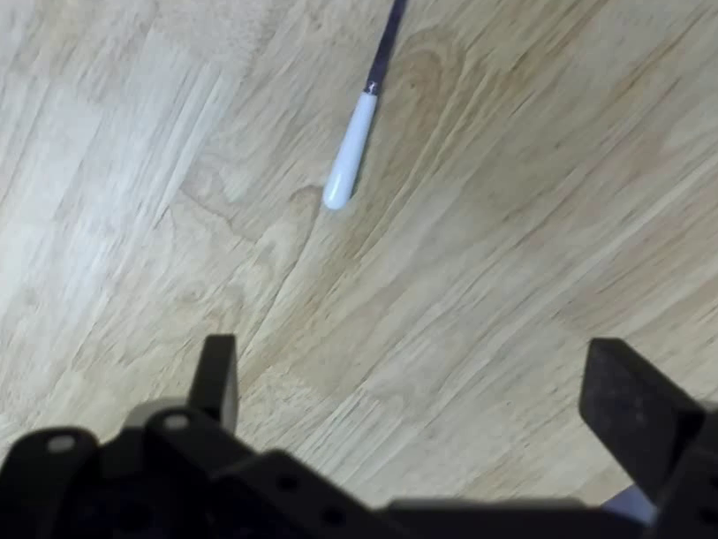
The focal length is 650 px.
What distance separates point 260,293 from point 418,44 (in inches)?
6.24

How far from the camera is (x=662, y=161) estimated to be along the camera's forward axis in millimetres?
320

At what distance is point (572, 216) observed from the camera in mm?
335

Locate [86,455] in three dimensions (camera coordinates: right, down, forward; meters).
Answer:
(-0.044, 0.030, 0.101)

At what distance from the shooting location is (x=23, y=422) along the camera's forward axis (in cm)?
43.3

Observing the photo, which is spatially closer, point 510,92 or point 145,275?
point 510,92

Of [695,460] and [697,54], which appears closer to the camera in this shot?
[695,460]

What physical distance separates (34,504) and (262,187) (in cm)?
26.1

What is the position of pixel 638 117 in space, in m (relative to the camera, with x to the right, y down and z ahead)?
(0.126, -0.069, 0.311)

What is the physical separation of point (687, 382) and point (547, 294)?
0.097 metres

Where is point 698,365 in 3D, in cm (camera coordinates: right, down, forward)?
(18.3, 5.3, 37.3)

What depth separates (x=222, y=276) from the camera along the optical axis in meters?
0.365

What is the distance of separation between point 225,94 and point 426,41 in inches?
3.87

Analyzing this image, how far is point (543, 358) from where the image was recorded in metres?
0.377

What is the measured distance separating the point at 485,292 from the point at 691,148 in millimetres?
116

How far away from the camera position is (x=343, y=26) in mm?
298

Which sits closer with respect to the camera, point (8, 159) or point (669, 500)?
point (669, 500)

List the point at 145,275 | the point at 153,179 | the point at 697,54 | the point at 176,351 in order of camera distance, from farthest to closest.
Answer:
the point at 176,351, the point at 145,275, the point at 153,179, the point at 697,54

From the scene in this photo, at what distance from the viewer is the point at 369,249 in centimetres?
35.1

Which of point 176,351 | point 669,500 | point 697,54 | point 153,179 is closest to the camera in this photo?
point 669,500

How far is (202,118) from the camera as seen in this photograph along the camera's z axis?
0.322 meters

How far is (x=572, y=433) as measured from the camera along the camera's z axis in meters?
0.401

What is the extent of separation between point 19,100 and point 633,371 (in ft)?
1.035
